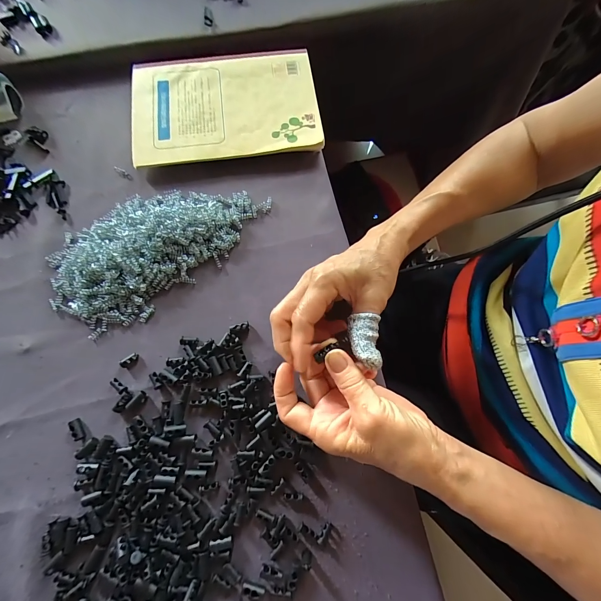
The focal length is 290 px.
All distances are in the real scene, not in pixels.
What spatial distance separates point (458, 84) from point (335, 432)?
55.6 cm

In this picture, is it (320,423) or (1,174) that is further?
(1,174)

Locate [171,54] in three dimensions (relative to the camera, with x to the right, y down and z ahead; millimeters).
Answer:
(-156, -298, 357)

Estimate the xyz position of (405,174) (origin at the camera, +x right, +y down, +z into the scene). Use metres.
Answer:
(0.268, -0.322, 0.751)

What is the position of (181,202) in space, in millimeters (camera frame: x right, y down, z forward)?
(-124, -102, 307)

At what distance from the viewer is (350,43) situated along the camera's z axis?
0.38 m

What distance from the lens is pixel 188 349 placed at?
0.907 feet

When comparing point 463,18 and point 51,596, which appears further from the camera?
point 463,18

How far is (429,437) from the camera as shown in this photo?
205mm

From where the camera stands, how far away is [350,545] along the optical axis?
241 mm

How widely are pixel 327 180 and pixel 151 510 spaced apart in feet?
1.14

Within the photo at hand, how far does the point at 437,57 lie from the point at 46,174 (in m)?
0.53

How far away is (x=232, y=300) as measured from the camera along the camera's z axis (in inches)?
11.50

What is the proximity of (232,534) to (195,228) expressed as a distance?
27.4 cm

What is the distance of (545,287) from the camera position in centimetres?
26.1

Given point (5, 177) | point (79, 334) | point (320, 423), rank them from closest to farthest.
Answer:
point (320, 423), point (79, 334), point (5, 177)

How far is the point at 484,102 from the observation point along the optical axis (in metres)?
0.50

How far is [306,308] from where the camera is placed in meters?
0.22

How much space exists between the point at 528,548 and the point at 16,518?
1.295 ft

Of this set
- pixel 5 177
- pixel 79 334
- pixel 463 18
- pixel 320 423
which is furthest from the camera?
pixel 463 18

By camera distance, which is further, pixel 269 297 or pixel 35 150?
pixel 35 150

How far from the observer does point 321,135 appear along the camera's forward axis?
318 mm

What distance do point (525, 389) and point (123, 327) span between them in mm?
375
